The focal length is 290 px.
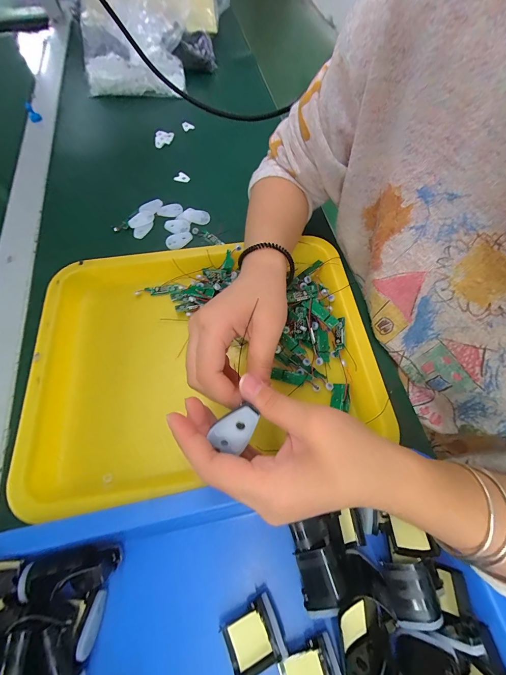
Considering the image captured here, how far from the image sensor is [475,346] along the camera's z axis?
0.710 ft

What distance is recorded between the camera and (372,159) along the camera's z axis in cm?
24.4

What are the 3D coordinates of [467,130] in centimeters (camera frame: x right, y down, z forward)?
(13.3, -12.9, 17.8)

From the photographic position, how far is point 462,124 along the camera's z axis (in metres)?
0.18

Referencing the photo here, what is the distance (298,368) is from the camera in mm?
299

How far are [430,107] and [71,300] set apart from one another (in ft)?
1.20

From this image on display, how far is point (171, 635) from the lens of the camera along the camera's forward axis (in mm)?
221

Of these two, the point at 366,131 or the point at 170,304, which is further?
the point at 170,304

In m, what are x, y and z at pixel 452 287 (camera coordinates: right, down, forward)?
(0.154, -0.039, 0.220)

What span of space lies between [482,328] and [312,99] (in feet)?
0.78

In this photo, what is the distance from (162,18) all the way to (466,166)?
645 mm

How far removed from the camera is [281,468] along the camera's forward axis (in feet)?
0.48

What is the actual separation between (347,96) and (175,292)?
0.25 meters

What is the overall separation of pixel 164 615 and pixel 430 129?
1.343 feet

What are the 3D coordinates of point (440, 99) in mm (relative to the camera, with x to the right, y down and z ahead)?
(120, -152, 182)

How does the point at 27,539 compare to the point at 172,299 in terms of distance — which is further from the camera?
the point at 172,299

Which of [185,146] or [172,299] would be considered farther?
[185,146]

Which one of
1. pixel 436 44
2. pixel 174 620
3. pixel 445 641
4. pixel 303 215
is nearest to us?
pixel 436 44

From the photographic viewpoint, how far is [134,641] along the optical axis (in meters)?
0.22

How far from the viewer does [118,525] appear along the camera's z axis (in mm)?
214

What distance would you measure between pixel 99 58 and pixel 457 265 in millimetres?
720

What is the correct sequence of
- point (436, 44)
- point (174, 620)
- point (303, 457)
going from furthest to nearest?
point (174, 620) → point (436, 44) → point (303, 457)

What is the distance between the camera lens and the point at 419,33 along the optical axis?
0.17 metres
